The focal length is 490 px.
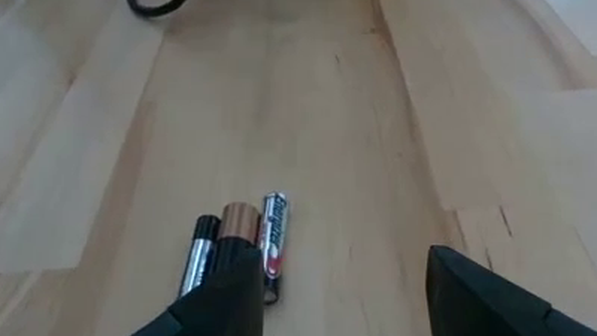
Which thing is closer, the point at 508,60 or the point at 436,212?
the point at 436,212

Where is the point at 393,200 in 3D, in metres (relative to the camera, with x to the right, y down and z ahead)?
(0.036, 0.013, 0.187)

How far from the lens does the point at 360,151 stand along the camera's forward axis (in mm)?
209

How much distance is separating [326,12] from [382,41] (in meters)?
0.050

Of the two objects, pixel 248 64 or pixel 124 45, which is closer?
pixel 248 64

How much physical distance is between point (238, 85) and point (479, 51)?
4.96 inches

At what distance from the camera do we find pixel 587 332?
67 millimetres

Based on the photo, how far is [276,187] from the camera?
0.654ft

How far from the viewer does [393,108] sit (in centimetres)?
22.8

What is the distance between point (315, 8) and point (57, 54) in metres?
0.165

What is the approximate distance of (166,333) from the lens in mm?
67

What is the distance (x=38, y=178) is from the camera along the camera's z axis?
0.220m

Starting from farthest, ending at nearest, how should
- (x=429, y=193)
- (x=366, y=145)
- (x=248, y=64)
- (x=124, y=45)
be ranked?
(x=124, y=45)
(x=248, y=64)
(x=366, y=145)
(x=429, y=193)

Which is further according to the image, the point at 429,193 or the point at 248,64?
the point at 248,64

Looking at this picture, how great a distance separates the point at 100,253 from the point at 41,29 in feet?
0.730

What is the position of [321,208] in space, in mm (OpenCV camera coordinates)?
(9, 16, 188)

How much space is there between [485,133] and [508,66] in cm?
5.4

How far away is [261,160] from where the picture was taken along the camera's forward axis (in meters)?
0.212

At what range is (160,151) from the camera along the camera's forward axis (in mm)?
224

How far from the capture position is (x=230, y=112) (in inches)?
9.46

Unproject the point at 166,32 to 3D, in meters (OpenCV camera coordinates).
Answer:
(-0.084, -0.086, 0.310)

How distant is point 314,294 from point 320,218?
3.3 centimetres

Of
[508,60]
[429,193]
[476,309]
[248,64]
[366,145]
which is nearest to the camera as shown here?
[476,309]
